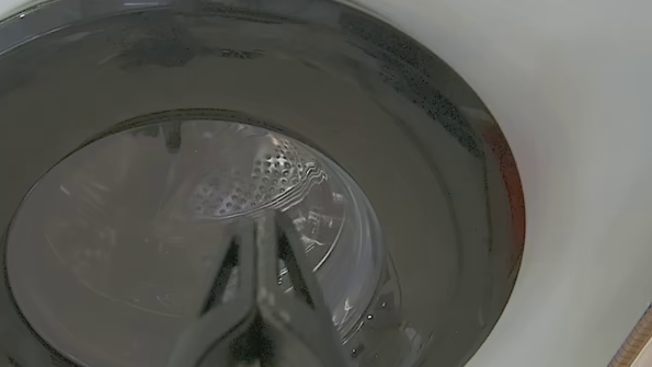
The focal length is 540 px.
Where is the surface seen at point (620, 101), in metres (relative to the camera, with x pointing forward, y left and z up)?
(0.347, -0.179, 0.051)

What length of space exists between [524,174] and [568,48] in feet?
0.277

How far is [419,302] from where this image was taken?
365 millimetres

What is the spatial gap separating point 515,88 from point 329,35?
0.129 meters

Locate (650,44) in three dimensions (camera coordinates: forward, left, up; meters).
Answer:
(0.328, -0.187, 0.081)

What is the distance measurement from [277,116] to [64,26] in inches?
4.46

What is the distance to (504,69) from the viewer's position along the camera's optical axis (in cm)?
31.6

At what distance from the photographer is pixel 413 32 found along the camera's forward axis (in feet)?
0.954

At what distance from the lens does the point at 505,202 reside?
325 mm

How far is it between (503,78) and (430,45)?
2.02 inches

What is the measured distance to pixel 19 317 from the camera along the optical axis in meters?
0.329

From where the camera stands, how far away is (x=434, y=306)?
365 millimetres

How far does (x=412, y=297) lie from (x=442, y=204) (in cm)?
7.6

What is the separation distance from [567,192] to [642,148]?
0.054 meters

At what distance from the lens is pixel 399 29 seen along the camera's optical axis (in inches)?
11.35

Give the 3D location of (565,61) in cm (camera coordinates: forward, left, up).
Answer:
(32.2, -13.7, 7.0)

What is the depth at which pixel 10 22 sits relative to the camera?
0.730 ft

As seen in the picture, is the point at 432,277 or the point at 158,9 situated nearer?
the point at 158,9

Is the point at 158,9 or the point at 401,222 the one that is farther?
the point at 401,222

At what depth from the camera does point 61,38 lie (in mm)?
228

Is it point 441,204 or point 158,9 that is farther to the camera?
point 441,204
